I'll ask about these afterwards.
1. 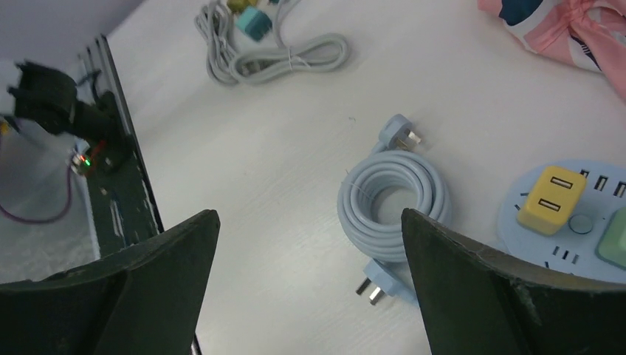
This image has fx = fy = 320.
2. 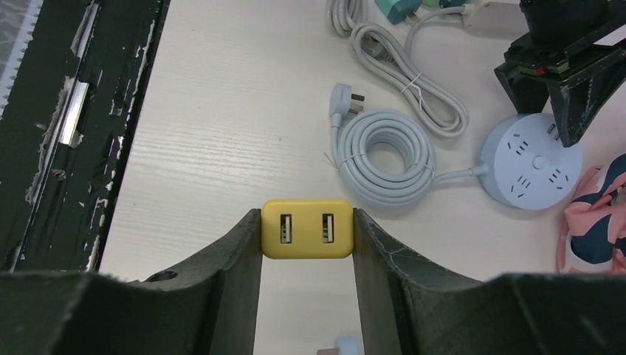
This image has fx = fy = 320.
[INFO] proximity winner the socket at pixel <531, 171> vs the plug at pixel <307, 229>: the plug
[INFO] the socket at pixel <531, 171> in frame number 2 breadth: 0.126 m
